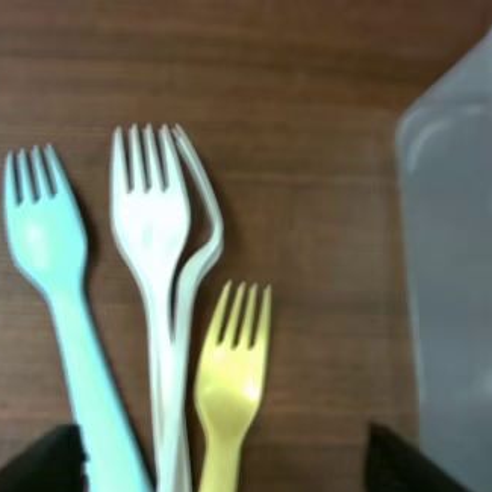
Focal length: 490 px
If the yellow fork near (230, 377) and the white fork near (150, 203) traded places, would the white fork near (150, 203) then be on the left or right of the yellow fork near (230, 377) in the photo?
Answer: right
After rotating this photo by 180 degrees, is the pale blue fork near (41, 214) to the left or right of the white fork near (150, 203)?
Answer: right
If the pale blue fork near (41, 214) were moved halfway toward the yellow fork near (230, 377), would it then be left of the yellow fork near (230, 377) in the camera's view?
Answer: yes
